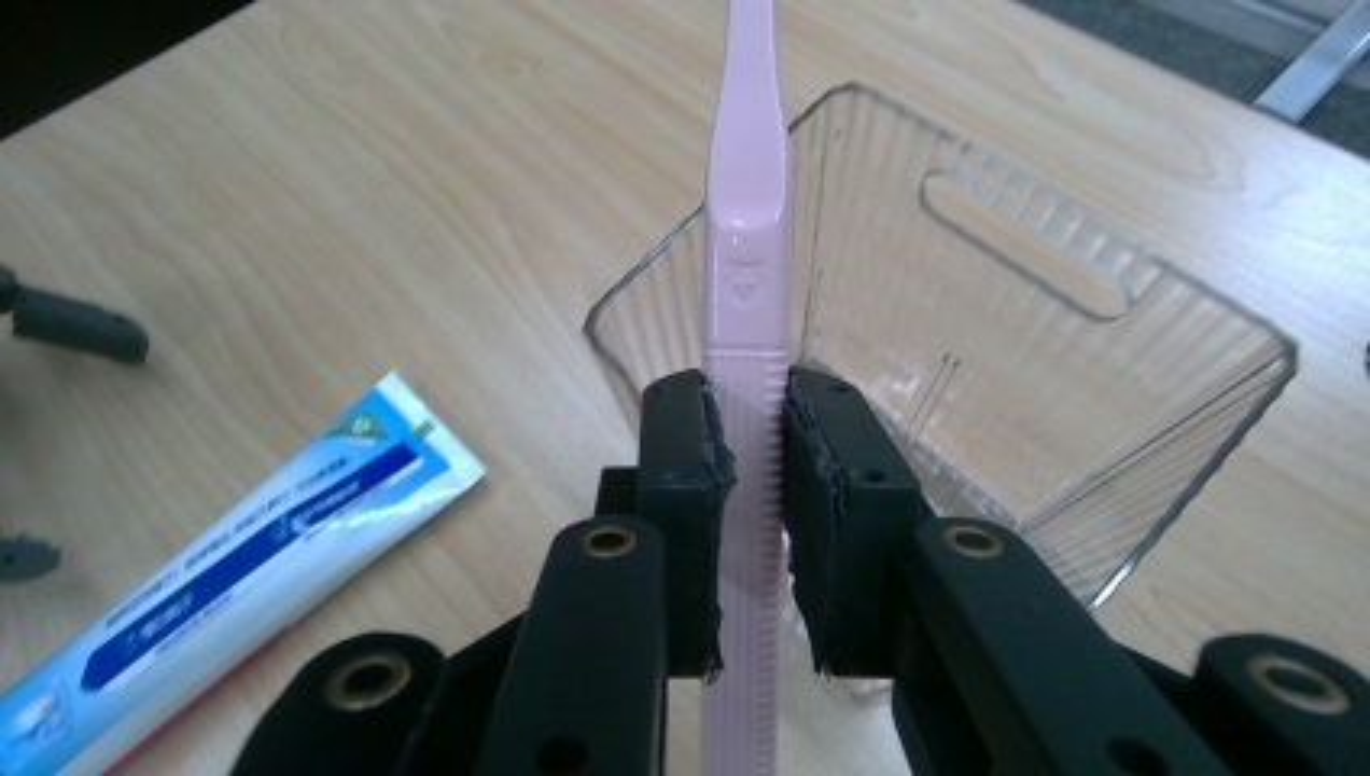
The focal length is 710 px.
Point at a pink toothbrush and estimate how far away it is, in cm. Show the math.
Pixel: (744, 292)
Edge pixels: (708, 387), (783, 388)
Size in the image = sqrt((783 - 708)^2 + (388 - 387)^2) = 75 px
True size ≈ 1.0 cm
Distance = focal length * true size / size in the image = 710 * 1.0 / 75 = 9.5 cm
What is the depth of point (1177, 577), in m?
0.219
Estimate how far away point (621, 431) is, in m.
0.257
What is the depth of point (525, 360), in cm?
27.4
